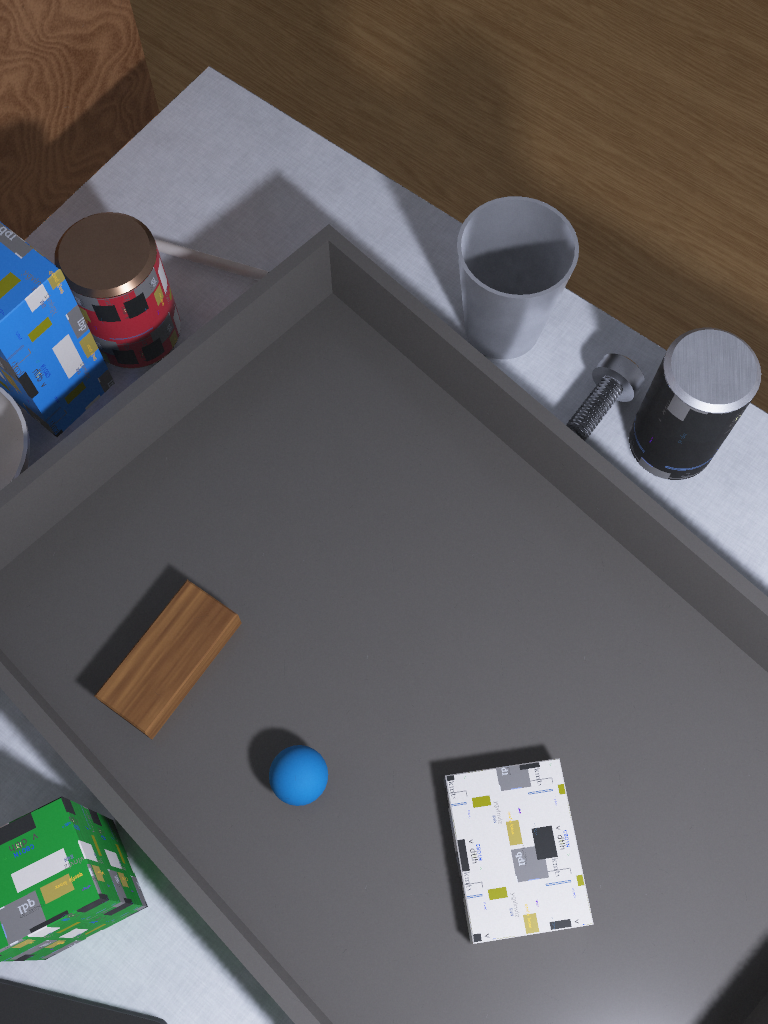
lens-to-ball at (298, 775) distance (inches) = 28.1
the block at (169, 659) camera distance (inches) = 29.8
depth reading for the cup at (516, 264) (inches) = 33.9
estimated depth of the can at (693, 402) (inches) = 28.7
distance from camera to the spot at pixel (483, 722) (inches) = 30.2
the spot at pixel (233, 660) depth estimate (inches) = 30.8
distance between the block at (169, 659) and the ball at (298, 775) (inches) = 4.9
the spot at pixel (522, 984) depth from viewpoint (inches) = 27.7
